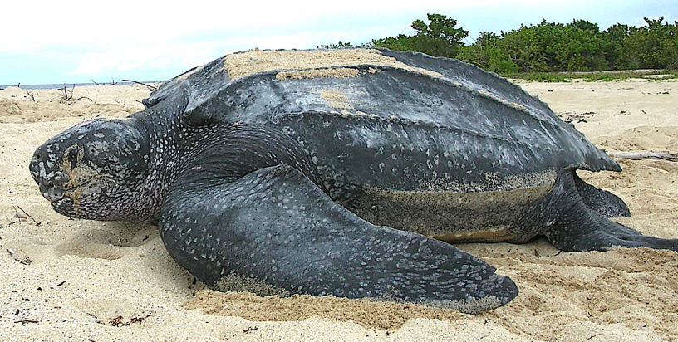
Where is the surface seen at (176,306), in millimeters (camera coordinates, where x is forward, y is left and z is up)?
(1264, 381, -319)

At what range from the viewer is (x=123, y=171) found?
176cm

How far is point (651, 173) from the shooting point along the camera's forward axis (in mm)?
2962

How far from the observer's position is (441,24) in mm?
16542

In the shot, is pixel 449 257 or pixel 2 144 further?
pixel 2 144

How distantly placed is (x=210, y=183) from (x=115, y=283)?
1.26 ft

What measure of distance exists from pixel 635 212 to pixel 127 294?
2.10 meters

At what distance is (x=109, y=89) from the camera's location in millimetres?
8014

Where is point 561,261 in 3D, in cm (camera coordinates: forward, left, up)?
(175, -72, -29)

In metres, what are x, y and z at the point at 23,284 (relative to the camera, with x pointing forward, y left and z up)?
(1.29, 0.75, -0.27)

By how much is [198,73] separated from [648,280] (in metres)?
1.65

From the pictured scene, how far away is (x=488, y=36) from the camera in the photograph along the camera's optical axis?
1837cm

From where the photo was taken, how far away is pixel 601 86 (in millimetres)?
7853

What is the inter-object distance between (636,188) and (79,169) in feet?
8.27

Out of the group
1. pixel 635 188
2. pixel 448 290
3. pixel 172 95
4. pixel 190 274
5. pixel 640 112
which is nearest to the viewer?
pixel 448 290

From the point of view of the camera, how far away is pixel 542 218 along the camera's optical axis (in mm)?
1985

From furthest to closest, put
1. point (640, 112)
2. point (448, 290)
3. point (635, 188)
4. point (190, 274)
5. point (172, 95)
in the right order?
1. point (640, 112)
2. point (635, 188)
3. point (172, 95)
4. point (190, 274)
5. point (448, 290)

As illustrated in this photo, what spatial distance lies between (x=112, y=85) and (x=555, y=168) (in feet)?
28.1

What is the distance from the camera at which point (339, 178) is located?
1.64 m

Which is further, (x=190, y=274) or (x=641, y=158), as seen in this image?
(x=641, y=158)

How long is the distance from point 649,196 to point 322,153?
5.83ft

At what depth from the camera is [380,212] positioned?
1685mm

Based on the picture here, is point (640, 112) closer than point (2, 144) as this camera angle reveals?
No
